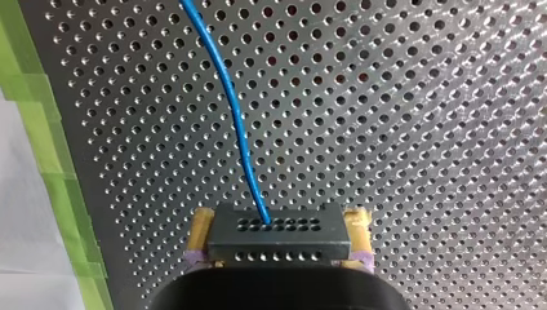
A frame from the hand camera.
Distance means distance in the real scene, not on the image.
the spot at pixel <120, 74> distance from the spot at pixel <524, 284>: 49cm
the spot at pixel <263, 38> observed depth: 33cm
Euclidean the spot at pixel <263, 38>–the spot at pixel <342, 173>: 16cm
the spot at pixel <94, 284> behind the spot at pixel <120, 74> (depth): 14cm
